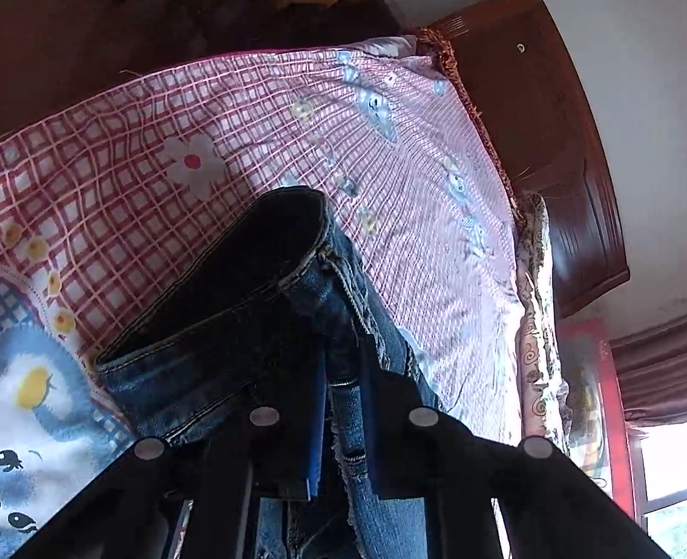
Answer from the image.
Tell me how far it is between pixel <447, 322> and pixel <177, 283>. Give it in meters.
around 0.43 m

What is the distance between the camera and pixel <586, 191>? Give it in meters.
around 1.64 m

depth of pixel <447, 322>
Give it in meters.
around 0.52 m

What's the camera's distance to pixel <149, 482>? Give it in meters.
around 0.06 m

